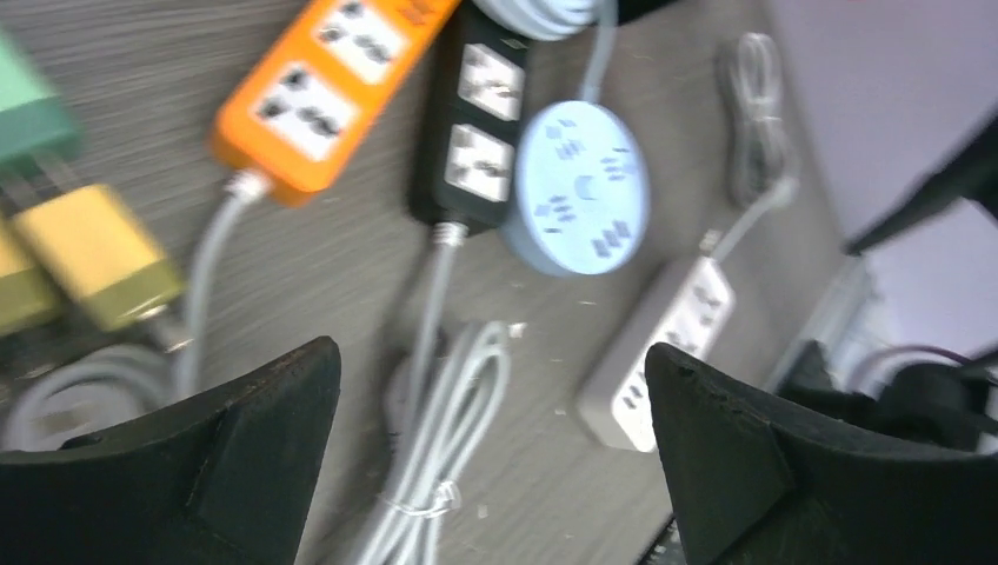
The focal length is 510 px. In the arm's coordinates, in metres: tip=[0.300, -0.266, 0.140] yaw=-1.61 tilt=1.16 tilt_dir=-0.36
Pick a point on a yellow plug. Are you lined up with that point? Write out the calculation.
Yellow plug: pixel (88, 240)
Where the gripper would land if lowered vertically: (347, 360)
Error right in the picture ~ -0.102 m
Error up in the picture ~ 0.034 m
Picture right, in the arm's axes = (cos(yaw), sin(yaw)) = (cos(-1.61), sin(-1.61)) = (-0.039, -0.999)
Picture up, in the arm's axes = (-sin(yaw), cos(yaw)) = (0.999, -0.039)
Move = error right * picture right + error up * picture up = -0.102 * (-0.039, -0.999) + 0.034 * (0.999, -0.039) = (0.038, 0.101) m
Goal = tip + move = (0.300, -0.266) + (0.038, 0.101) = (0.338, -0.165) m
Length of the move = sqrt(0.038**2 + 0.101**2) = 0.108 m
Lined up (within 0.02 m)? 0.108 >= 0.02, so no
